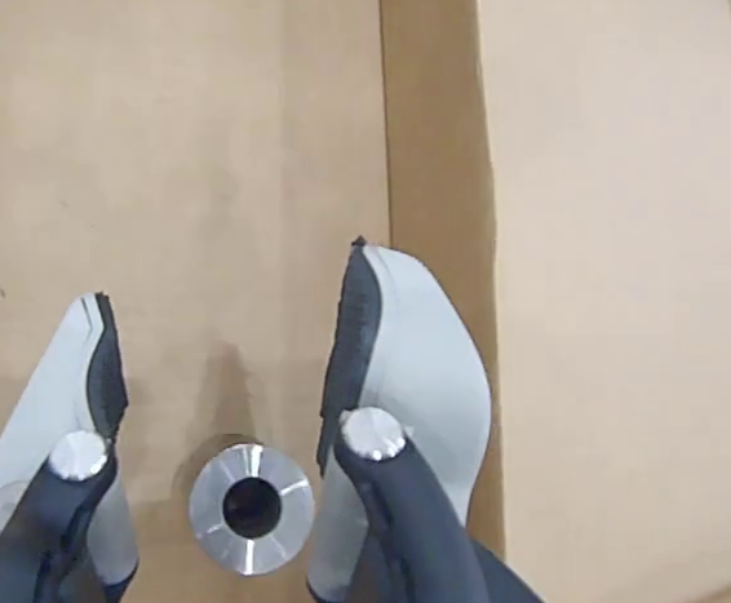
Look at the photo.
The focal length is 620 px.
What's the straight distance from the cardboard box at x=122, y=27 over to the spot at pixel x=113, y=69?
[A] 0.018 m
[B] 0.039 m
[A]

Tell me the distance between the camera and the cardboard box at x=122, y=27.
[A] 0.439 m
[B] 0.235 m
[B]

Let me know the depth of the spot at pixel x=517, y=260.
[A] 0.204 m
[B] 0.129 m
[C] 0.081 m
[D] 0.051 m
[A]

